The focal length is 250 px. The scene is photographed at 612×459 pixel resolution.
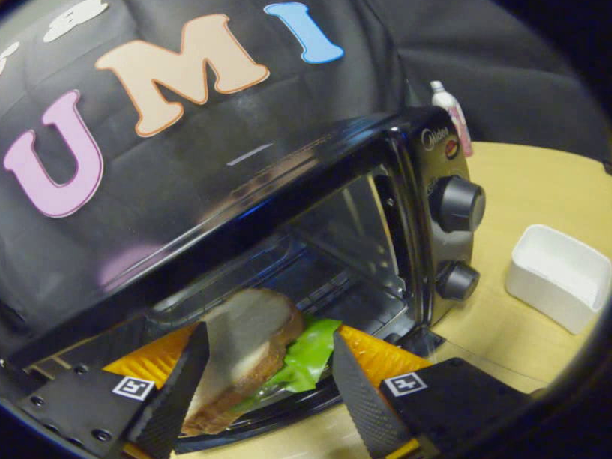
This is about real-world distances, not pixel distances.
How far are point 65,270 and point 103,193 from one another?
0.870ft

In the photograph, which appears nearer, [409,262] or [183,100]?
[409,262]

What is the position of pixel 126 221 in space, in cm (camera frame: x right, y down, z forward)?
(-38.9, -1.9, 43.3)

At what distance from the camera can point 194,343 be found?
10.2 cm

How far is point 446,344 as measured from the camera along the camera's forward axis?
6.04 inches

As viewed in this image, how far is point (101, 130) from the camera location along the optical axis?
336 mm

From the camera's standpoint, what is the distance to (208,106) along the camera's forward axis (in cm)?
44.0

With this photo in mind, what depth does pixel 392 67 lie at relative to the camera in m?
0.678

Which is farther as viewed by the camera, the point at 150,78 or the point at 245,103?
the point at 245,103

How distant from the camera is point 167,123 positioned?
1.336 feet

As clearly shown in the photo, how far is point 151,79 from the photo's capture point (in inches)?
13.66

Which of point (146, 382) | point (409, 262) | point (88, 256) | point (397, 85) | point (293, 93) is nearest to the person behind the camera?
point (146, 382)

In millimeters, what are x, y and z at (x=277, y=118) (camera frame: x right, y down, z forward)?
(-59, -306, 531)

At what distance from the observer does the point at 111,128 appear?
34.6 cm

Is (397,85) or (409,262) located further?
(397,85)

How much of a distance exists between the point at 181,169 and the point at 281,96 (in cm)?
31.7

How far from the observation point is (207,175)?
495 mm

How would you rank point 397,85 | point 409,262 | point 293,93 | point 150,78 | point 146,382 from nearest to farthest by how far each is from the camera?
1. point 146,382
2. point 409,262
3. point 150,78
4. point 293,93
5. point 397,85

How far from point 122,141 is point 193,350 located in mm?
505

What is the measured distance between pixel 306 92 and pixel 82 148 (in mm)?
562

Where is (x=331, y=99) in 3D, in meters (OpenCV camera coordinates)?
(0.082, -0.406, 0.585)

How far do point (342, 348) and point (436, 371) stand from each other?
0.056 m

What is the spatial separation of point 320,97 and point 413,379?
68.4 centimetres
